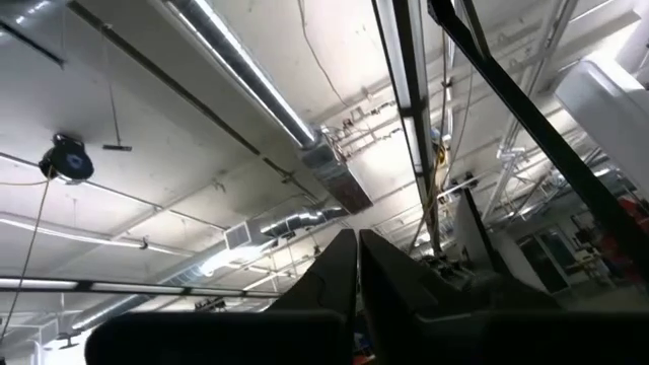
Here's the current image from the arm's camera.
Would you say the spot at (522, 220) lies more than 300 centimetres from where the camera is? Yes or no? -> Yes.
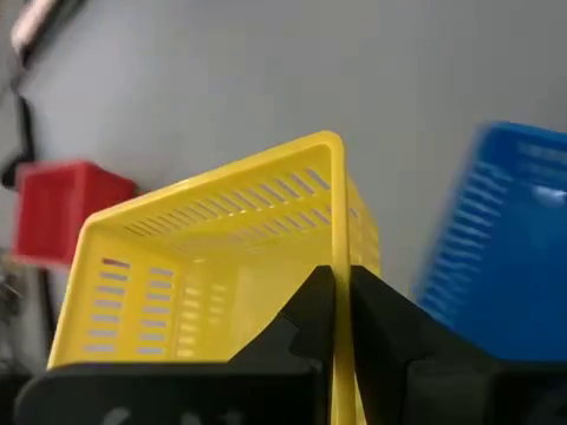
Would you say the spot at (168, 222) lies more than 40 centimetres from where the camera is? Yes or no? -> No.
